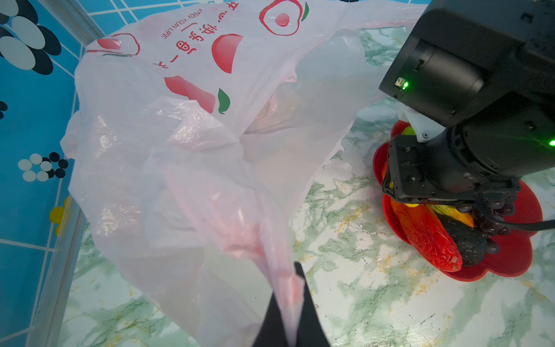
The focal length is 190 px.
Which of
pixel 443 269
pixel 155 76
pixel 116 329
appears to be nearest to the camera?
pixel 155 76

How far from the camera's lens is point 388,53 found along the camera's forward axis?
0.481 metres

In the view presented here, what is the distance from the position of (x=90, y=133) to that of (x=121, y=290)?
0.276m

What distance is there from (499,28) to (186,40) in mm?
255

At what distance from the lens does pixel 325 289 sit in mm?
294

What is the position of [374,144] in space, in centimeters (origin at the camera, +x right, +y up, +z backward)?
(16.9, 3.2, -38.8)

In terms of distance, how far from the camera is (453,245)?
233mm

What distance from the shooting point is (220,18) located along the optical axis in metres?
0.222

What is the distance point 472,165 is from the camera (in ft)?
0.500

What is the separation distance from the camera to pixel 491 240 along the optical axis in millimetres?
277

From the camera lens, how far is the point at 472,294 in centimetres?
29.6

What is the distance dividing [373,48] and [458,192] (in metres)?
0.417

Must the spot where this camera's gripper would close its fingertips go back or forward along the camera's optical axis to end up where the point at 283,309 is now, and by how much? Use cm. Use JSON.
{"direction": "back", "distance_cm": 2.4}

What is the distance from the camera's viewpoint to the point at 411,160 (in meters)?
0.209

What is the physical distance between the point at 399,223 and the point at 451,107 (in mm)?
201

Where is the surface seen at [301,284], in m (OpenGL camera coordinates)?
(0.005, -0.048, -0.080)

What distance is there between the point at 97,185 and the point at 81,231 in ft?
0.999

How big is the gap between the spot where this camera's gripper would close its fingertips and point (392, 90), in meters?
0.144

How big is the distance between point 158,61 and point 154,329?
328mm

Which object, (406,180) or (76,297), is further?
(76,297)

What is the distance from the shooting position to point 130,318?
0.275 m

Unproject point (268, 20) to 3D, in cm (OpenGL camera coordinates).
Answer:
(-2.5, 15.1, -22.3)

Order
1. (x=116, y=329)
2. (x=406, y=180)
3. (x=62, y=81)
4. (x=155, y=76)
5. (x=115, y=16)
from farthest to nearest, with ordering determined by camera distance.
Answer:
(x=115, y=16) → (x=62, y=81) → (x=116, y=329) → (x=406, y=180) → (x=155, y=76)

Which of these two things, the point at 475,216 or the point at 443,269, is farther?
the point at 475,216

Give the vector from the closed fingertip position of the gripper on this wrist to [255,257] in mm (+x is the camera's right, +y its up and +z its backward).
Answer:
(-16, 6, -3)

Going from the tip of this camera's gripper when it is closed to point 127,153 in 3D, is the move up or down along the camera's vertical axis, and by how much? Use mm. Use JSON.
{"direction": "up", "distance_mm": 56}

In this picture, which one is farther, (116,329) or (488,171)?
(116,329)
